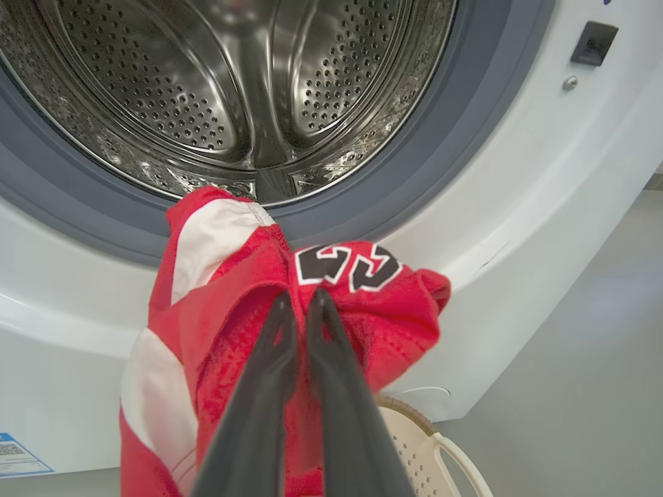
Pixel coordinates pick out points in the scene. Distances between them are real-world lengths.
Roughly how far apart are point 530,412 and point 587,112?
0.445 m

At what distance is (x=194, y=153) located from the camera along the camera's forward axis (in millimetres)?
448

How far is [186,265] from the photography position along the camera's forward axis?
7.30 inches

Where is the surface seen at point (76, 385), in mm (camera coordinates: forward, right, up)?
(246, -196, -106)

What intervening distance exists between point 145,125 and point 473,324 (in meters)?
0.445

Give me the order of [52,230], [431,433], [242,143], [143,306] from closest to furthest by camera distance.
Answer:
1. [52,230]
2. [143,306]
3. [431,433]
4. [242,143]

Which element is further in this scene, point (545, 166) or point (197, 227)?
point (545, 166)

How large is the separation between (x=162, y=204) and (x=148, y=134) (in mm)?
253

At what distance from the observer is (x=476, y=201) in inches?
9.70

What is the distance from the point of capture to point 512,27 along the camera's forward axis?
173 millimetres

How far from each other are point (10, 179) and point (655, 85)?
1.175 ft

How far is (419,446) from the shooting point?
0.344m

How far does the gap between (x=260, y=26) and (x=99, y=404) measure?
0.417 meters

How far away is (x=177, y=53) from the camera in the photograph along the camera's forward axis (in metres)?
0.374

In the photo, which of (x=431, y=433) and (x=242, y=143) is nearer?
(x=431, y=433)

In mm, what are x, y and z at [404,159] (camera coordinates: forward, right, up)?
(233, 50, 61)

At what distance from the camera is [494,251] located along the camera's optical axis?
10.41 inches

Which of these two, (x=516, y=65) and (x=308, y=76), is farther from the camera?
(x=308, y=76)

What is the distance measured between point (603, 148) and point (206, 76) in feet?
1.313

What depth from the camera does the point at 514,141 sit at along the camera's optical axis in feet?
0.725

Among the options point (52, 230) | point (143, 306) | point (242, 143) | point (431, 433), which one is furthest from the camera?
point (242, 143)

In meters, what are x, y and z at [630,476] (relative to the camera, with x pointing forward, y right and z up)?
(0.442, 0.391, -0.298)

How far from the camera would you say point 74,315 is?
21.7 cm
